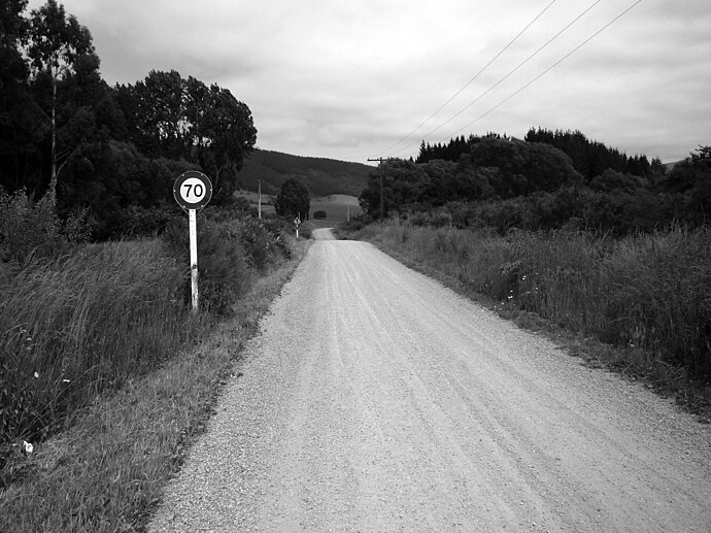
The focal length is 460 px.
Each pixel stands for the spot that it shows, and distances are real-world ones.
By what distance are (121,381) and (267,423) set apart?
2.01 metres

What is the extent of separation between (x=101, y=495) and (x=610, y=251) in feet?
30.7

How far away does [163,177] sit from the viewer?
4355 centimetres

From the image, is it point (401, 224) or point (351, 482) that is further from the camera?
point (401, 224)

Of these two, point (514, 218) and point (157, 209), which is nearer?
point (514, 218)

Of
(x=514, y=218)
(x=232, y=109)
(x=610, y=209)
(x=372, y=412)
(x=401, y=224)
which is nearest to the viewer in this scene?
(x=372, y=412)

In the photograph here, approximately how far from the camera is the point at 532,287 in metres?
9.32

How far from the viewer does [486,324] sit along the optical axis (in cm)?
811

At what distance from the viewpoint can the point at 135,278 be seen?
21.7ft

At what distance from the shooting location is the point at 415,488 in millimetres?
3123

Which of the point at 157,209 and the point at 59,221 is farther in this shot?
the point at 157,209

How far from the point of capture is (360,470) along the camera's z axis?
132 inches

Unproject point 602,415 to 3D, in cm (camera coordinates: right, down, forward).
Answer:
(229, 139, 428)

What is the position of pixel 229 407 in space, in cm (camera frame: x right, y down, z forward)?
(-127, 141, 453)

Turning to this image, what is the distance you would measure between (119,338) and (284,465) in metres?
3.22

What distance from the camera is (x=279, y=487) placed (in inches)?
124

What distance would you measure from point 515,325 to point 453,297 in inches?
121

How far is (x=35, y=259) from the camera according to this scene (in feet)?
18.5

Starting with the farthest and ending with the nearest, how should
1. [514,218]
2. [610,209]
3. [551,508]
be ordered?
[514,218], [610,209], [551,508]

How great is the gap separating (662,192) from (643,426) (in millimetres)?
14561

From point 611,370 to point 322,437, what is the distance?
148 inches

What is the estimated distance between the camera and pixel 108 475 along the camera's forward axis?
308cm

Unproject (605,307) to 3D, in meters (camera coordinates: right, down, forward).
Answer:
(3.81, 0.63, 7.04)
